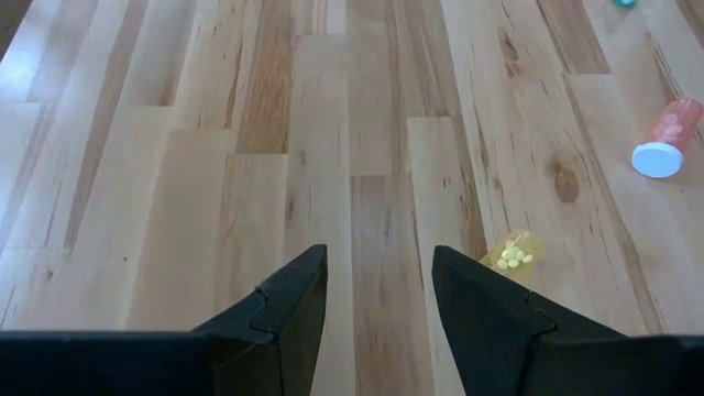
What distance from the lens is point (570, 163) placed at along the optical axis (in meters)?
0.257

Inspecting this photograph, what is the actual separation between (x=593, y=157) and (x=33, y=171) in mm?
399

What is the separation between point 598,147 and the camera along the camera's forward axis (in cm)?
26.2

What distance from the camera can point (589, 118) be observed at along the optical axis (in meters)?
0.273

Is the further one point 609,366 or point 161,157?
point 161,157

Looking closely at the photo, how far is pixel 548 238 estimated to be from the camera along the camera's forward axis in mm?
234

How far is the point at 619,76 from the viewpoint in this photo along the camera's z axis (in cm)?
29.1

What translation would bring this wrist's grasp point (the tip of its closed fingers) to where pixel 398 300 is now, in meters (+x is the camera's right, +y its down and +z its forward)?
(0.017, 0.042, 0.107)

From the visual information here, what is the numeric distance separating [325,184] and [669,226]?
0.773ft

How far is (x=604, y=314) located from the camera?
215mm

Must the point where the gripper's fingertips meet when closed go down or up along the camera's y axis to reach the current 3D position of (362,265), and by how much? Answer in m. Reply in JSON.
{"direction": "down", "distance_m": 0.022}

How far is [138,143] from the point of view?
0.256 m

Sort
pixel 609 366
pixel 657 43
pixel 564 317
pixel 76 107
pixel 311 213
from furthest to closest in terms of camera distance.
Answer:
pixel 657 43, pixel 76 107, pixel 311 213, pixel 564 317, pixel 609 366

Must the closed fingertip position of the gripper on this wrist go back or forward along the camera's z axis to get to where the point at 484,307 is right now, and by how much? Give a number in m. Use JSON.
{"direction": "back", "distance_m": 0.035}

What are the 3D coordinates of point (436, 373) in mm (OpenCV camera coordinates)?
(46, 98, 201)

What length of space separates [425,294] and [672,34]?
0.326m

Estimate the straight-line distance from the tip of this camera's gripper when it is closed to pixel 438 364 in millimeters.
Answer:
125

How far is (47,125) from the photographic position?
0.261m

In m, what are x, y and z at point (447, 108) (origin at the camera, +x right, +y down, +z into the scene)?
(0.071, -0.071, 0.274)

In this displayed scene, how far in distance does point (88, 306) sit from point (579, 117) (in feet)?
1.188

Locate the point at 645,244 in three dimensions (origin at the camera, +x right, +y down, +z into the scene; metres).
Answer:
(0.193, 0.029, 0.233)

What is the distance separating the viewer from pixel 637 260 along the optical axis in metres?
0.229

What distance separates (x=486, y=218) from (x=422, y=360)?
0.100 meters

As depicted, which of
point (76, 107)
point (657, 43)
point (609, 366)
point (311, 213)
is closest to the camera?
point (609, 366)

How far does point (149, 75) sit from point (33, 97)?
0.281ft

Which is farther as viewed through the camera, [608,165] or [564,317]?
[608,165]

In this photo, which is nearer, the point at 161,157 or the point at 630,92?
the point at 161,157
